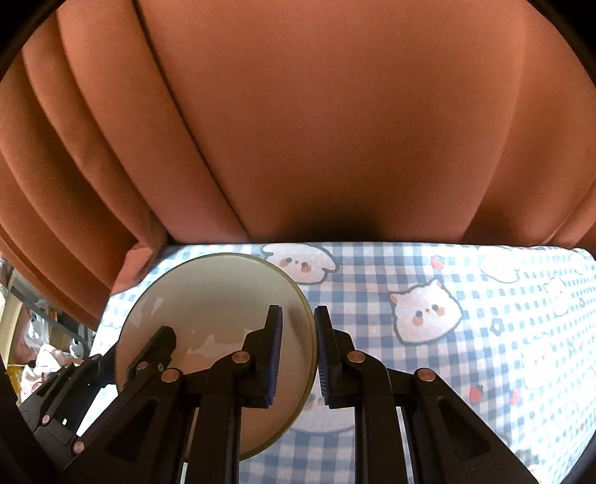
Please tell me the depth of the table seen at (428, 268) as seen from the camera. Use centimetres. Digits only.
28.4

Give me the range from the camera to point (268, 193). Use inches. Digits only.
10.3

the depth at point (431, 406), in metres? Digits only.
0.049

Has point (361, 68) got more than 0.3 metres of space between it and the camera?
No.

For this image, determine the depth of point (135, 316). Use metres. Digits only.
0.120

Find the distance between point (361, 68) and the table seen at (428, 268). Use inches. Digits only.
10.4

